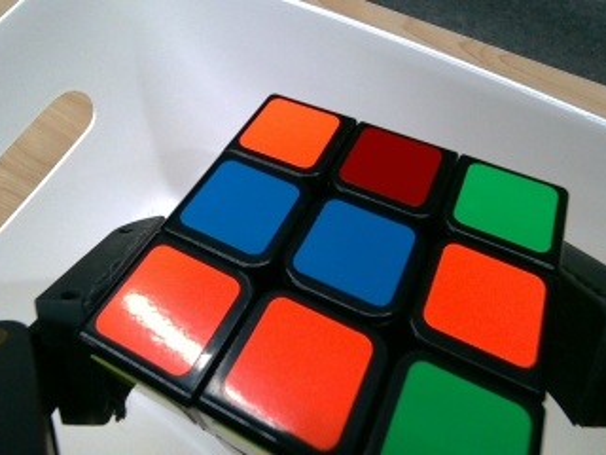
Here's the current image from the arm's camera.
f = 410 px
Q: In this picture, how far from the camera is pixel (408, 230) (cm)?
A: 7.4
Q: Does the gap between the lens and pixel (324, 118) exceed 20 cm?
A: no
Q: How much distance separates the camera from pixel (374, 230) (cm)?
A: 7.4
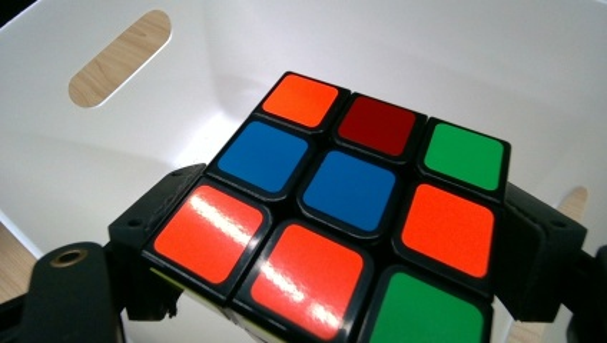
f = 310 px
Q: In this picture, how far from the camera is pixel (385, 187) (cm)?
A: 7.1
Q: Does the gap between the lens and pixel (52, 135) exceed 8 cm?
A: yes
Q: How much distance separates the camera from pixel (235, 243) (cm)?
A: 6.4
